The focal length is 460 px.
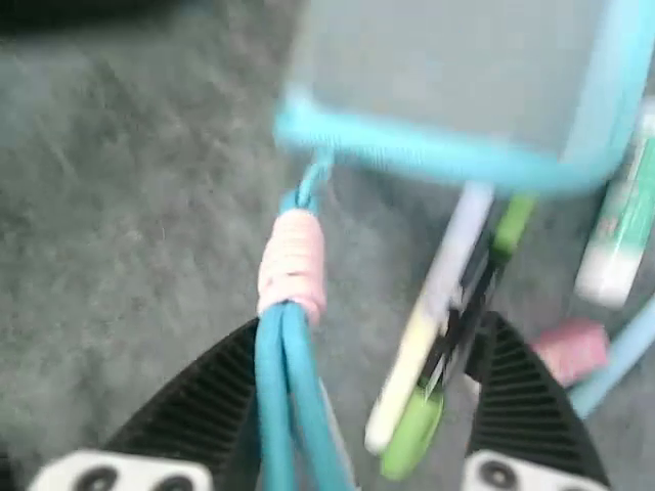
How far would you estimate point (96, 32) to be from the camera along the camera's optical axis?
0.561 feet

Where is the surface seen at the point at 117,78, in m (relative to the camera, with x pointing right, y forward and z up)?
(-0.083, 0.174, 0.063)

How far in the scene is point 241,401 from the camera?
0.307 feet

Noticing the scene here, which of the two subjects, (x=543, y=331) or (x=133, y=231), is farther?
(x=543, y=331)

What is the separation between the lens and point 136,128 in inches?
6.97

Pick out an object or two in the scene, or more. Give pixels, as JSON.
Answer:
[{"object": "blue pull cord", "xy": [292, 266]}]

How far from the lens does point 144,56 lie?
0.17 meters

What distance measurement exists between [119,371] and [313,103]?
0.14 m

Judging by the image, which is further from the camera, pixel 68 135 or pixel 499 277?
pixel 499 277

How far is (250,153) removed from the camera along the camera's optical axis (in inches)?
7.16

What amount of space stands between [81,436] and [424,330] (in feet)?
0.50

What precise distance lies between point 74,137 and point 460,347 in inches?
6.86

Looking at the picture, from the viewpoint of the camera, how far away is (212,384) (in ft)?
0.31

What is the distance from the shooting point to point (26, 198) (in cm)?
17.8

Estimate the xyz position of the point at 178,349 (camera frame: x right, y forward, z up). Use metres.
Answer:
(-0.067, 0.194, -0.043)

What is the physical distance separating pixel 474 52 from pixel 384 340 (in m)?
0.12

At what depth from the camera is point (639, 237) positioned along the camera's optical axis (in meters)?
0.18

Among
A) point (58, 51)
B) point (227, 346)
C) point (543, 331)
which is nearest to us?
point (227, 346)
